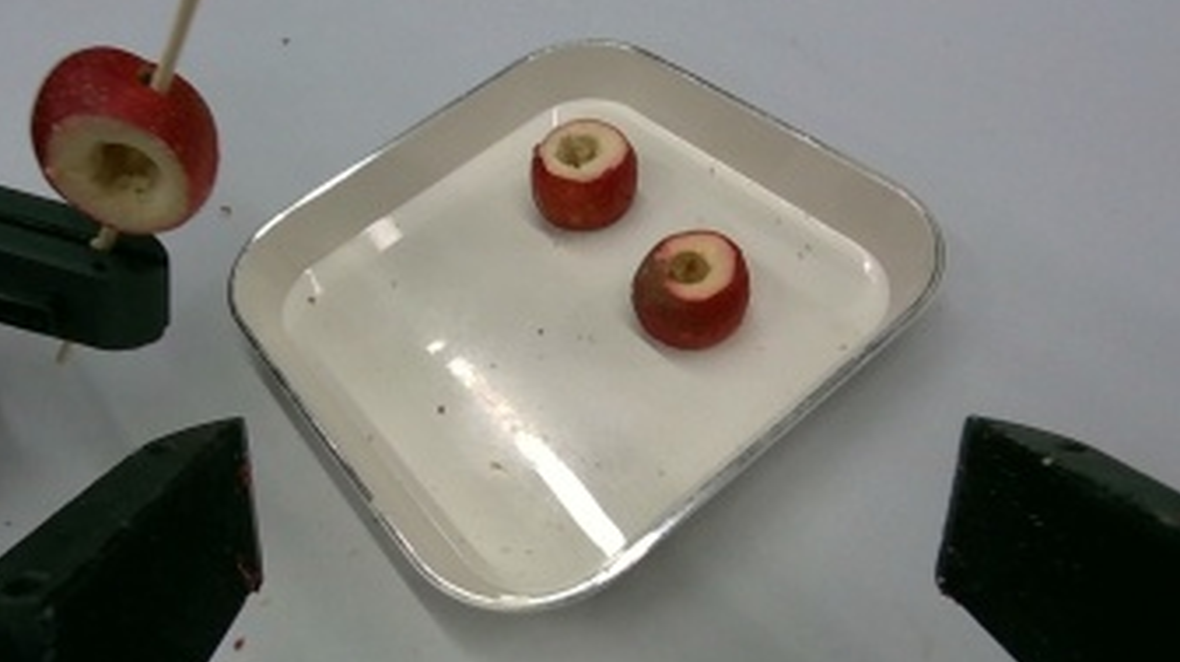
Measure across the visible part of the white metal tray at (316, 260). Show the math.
True size ~ 15.0 cm
Opposite edges: (349, 470), (797, 134)
Size in the image = sqrt((797 - 349)**2 + (470 - 134)**2) = 560 px
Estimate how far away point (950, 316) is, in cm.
18.9
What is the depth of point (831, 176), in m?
0.203
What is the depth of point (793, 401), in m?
0.181
